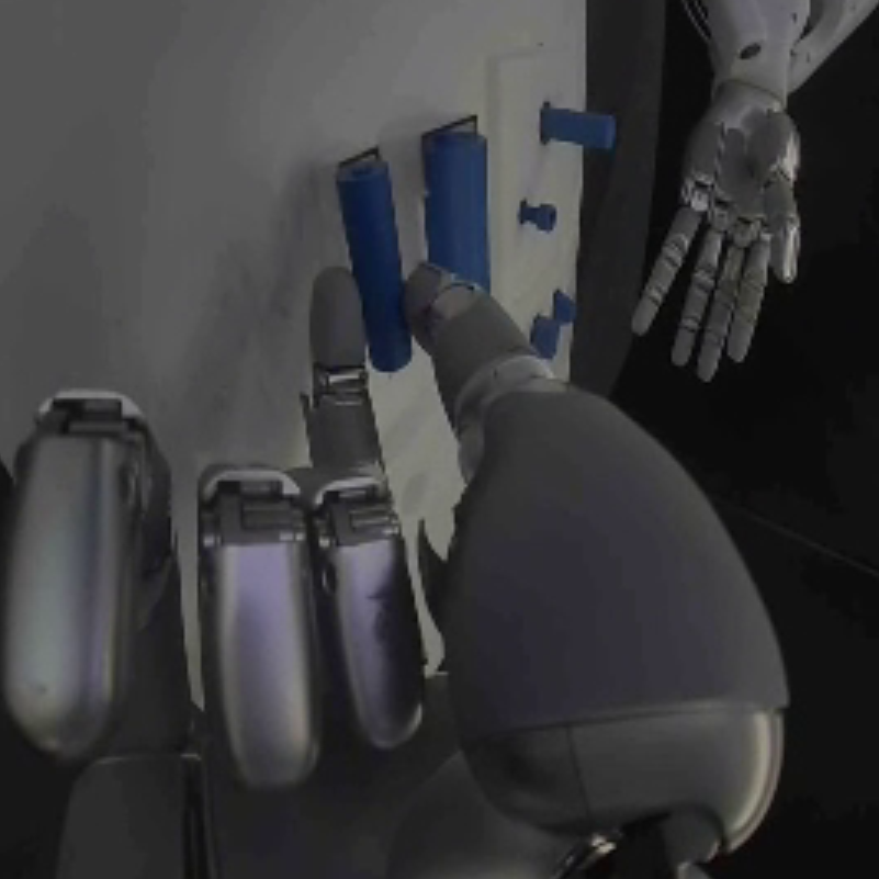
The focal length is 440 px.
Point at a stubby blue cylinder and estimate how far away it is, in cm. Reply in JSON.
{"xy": [452, 159], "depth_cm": 15.4}
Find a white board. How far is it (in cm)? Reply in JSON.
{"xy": [93, 162], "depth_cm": 8.7}
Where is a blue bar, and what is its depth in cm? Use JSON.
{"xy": [594, 130], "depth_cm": 22.7}
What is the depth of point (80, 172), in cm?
8.4
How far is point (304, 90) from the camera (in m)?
0.131
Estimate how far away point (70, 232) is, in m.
0.087
